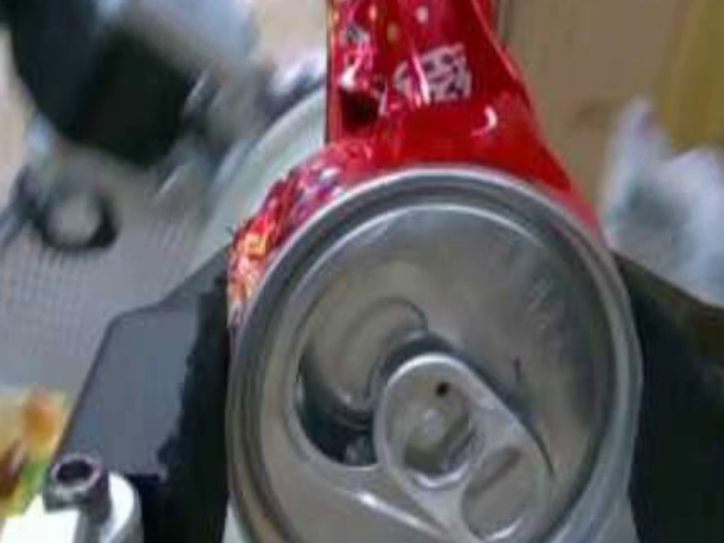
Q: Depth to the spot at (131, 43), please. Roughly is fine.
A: approx. 18 centimetres
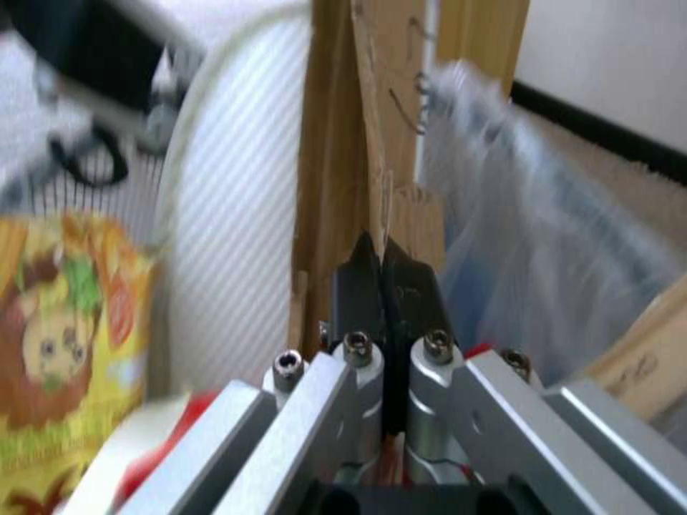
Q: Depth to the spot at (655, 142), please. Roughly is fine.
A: approx. 74 centimetres
